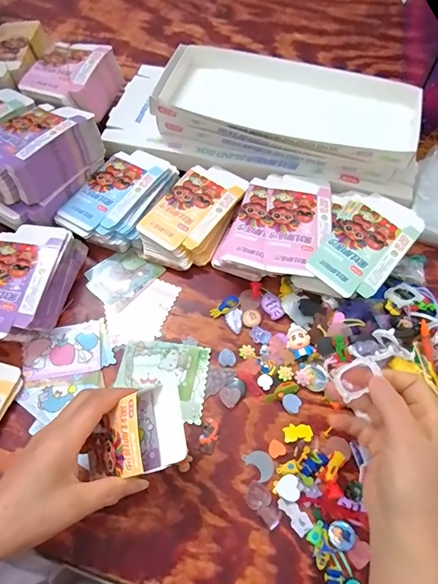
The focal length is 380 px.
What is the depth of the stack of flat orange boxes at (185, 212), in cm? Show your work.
Endpoints: (216, 167), (166, 266)
Actual size ≈ 15.3 cm
Size in the image = √((216 − 166)² + (266 − 167)²) = 111 px
Depth = focal length × actual size ÷ size in the image = 380 × 15.3 ÷ 111 = 52.4 cm
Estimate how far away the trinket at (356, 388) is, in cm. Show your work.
Endpoints: (336, 391), (378, 365)
Actual size ≈ 4.5 cm
Size in the image = √((378 − 336)² + (391 − 365)²) = 49 px
Depth = focal length × actual size ÷ size in the image = 380 × 4.5 ÷ 49 = 34.9 cm
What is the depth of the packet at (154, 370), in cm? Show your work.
Endpoints: (116, 375), (205, 387)
Actual size ≈ 10.3 cm
Size in the image = √((205 − 116)² + (387 − 375)²) = 90 px
Depth = focal length × actual size ÷ size in the image = 380 × 10.3 ÷ 90 = 43.5 cm
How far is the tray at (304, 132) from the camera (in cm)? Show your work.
Endpoints: (154, 87), (418, 146)
Actual size ≈ 38.4 cm
Size in the image = √((418 − 154)² + (146 − 87)²) = 271 px
Depth = focal length × actual size ÷ size in the image = 380 × 38.4 ÷ 271 = 53.8 cm
